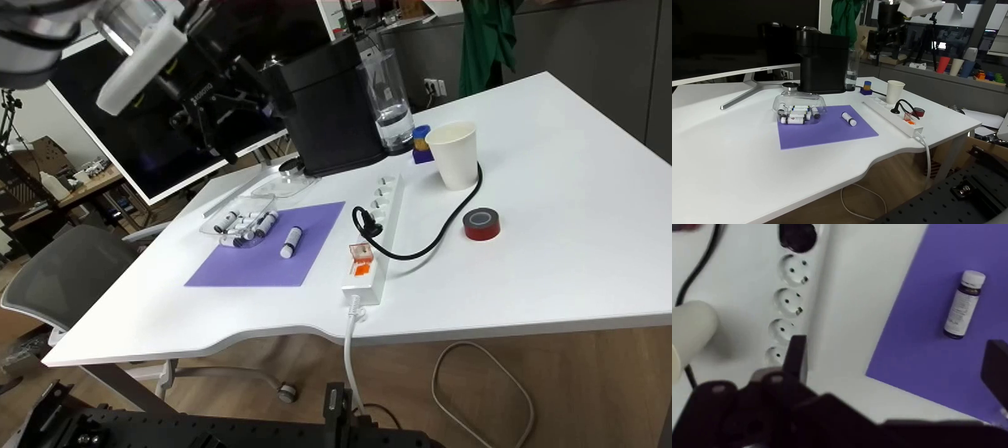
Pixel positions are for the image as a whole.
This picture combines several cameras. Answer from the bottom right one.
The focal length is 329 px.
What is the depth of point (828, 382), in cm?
47.9
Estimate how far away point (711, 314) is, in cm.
46.1
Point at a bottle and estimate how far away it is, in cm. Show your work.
Position in the image: (961, 309)
Edges: (952, 337), (975, 271)
Size in pixels = sqrt((975 - 952)^2 + (337 - 271)^2) = 70 px
Physical size ≈ 7.9 cm
Depth = focal length * physical size / size in pixels = 329 * 7.9 / 70 = 37.1 cm
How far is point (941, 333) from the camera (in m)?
0.41
